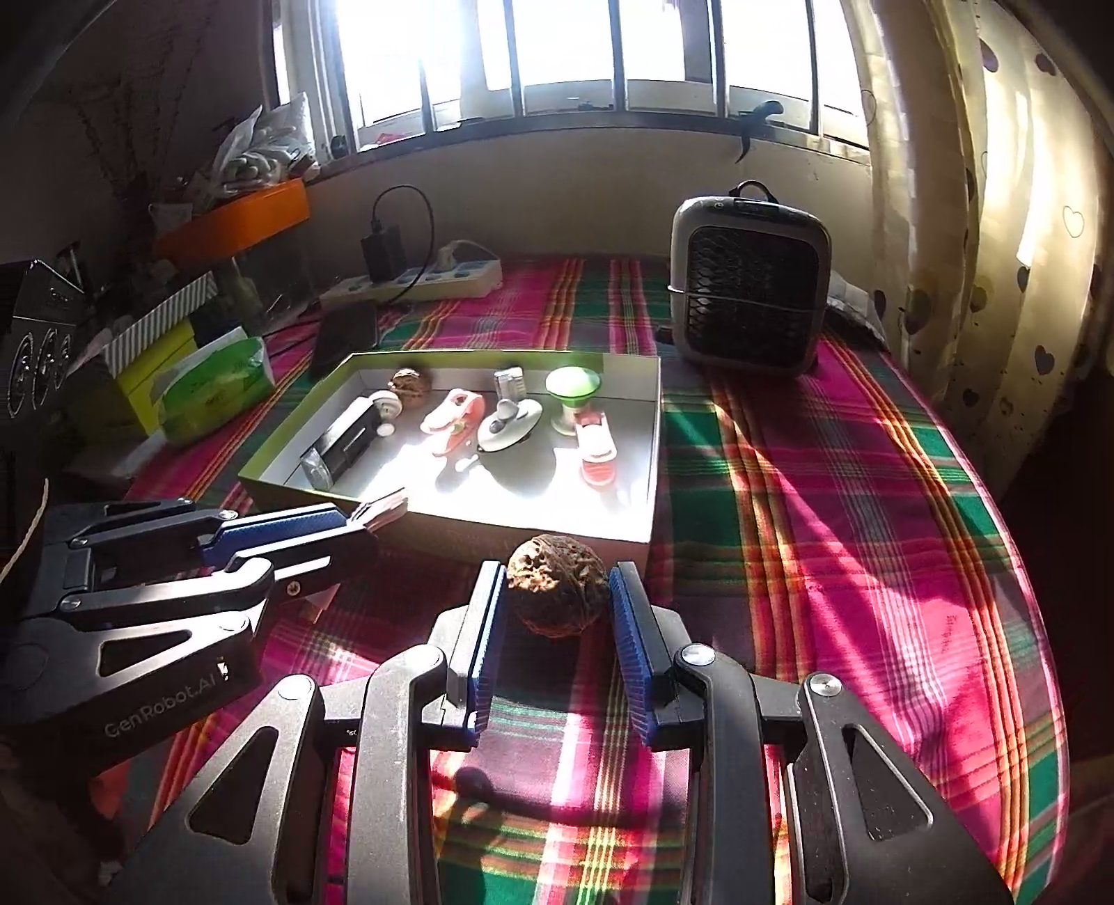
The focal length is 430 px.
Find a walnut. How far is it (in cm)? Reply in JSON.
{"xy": [558, 592], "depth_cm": 10.9}
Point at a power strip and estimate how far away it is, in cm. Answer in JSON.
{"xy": [473, 278], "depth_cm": 45.5}
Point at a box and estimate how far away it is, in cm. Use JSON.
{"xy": [489, 491], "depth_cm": 23.8}
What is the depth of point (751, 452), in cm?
24.4
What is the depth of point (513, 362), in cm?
28.8
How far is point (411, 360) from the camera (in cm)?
30.5
